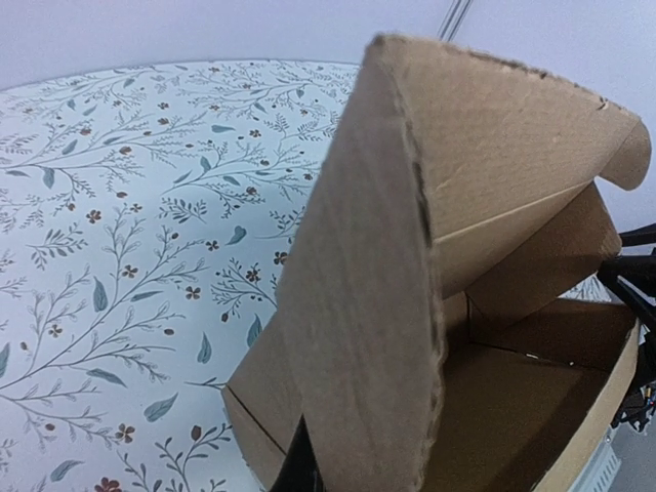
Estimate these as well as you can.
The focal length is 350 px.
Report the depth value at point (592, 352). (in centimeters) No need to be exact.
Approximately 21cm.

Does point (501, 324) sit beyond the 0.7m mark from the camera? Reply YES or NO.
NO

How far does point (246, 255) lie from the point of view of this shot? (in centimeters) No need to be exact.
The camera is 33cm from point (246, 255).

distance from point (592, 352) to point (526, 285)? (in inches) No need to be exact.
About 3in apart.

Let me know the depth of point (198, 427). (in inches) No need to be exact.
I'd say 9in.

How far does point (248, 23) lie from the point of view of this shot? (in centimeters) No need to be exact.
About 53cm from the camera.

